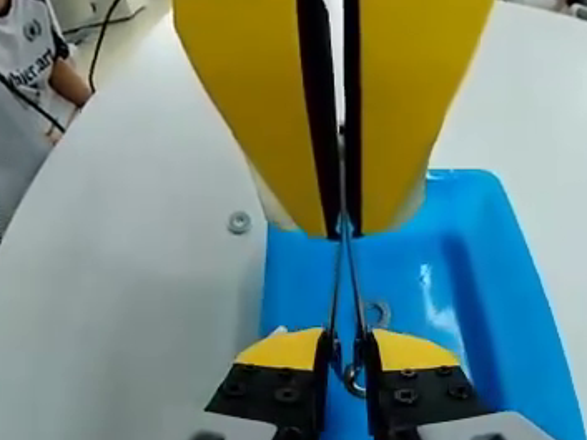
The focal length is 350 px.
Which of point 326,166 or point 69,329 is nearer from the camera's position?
point 326,166

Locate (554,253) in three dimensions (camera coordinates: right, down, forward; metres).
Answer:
(0.173, 0.029, 0.189)

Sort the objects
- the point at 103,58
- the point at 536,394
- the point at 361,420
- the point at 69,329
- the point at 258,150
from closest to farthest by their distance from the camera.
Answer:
the point at 258,150 < the point at 536,394 < the point at 361,420 < the point at 69,329 < the point at 103,58

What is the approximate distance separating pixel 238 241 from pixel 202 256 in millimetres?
25

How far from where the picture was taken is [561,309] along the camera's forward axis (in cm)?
16.5

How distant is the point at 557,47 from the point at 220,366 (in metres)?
0.601

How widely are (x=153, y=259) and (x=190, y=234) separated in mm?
30

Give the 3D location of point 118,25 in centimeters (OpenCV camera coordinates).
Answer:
(-170.6, -169.2, 261.5)

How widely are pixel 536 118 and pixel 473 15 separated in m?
0.323

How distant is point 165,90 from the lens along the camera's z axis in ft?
1.123

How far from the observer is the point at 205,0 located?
45 millimetres

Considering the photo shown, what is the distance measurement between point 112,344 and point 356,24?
0.208 m

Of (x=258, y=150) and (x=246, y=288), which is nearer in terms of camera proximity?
(x=258, y=150)

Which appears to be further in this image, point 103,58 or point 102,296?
point 103,58

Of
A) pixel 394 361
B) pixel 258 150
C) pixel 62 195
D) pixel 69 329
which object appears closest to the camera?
pixel 258 150

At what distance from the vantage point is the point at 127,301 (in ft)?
0.650

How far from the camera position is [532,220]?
20.8 cm

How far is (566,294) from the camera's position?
0.170 metres

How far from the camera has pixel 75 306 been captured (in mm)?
196

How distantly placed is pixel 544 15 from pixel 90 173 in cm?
79.8

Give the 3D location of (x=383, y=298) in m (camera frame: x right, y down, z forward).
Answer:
(0.048, 0.044, 0.186)

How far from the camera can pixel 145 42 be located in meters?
0.440

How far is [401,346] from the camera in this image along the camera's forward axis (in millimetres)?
94
